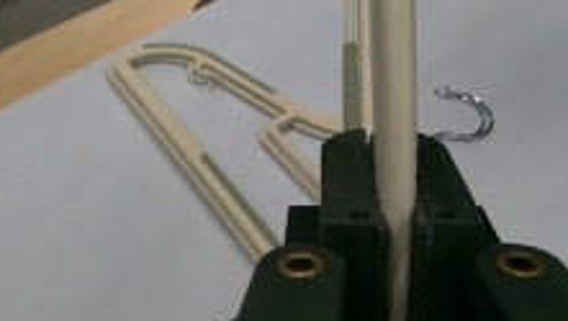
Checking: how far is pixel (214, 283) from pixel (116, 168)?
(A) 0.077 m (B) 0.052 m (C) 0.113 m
C
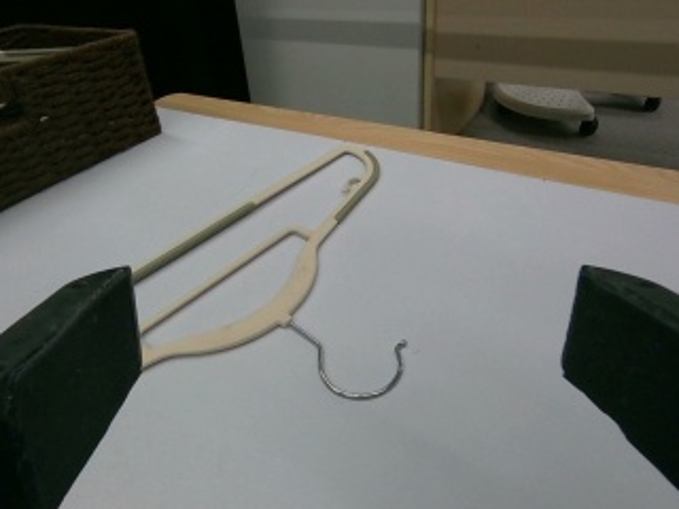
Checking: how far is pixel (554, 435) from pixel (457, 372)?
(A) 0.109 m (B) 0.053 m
B
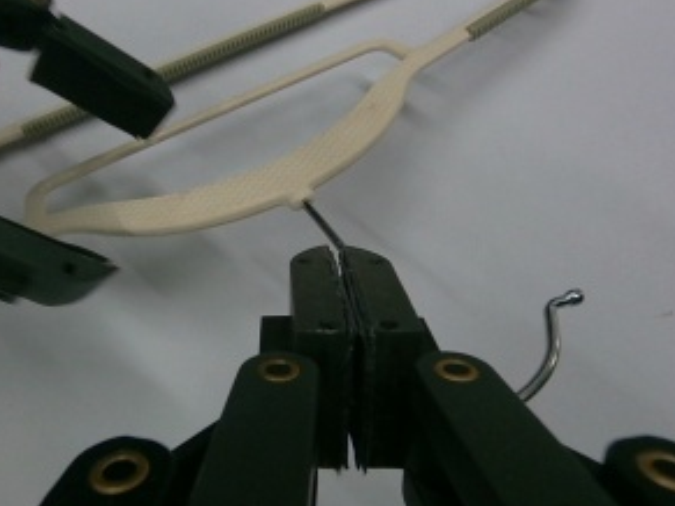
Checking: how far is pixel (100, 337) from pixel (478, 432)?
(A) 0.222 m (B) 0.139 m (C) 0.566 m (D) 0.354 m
B
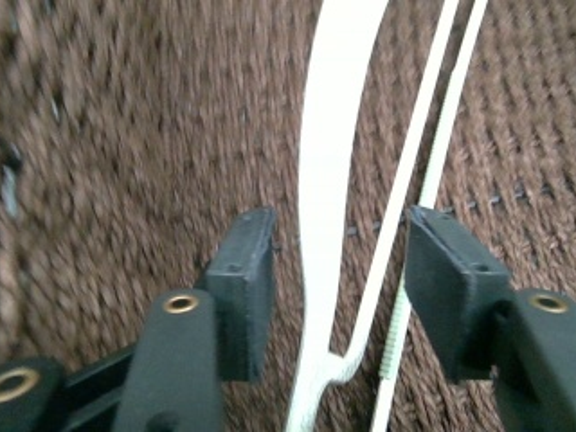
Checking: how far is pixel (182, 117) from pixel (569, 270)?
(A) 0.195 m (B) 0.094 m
A
